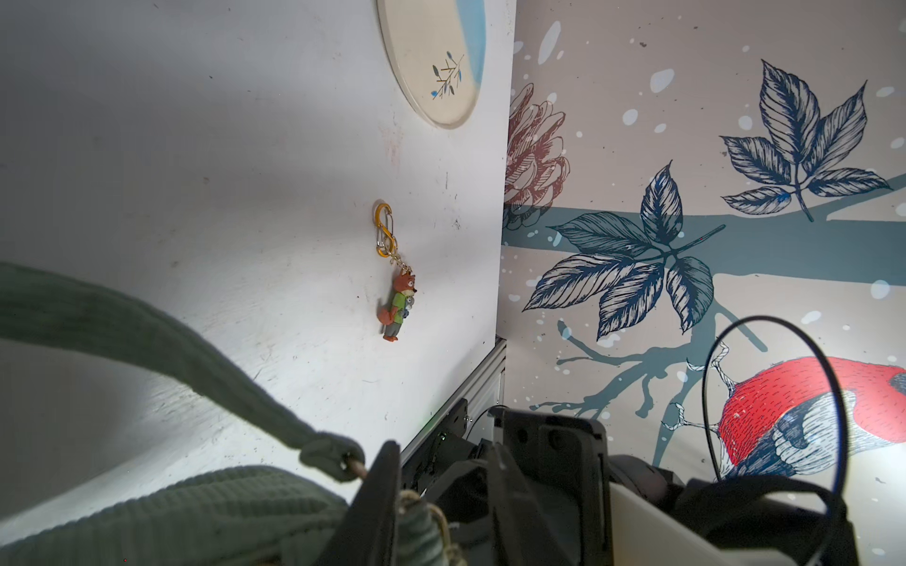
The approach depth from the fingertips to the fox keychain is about 9 inches.
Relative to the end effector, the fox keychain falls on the left.
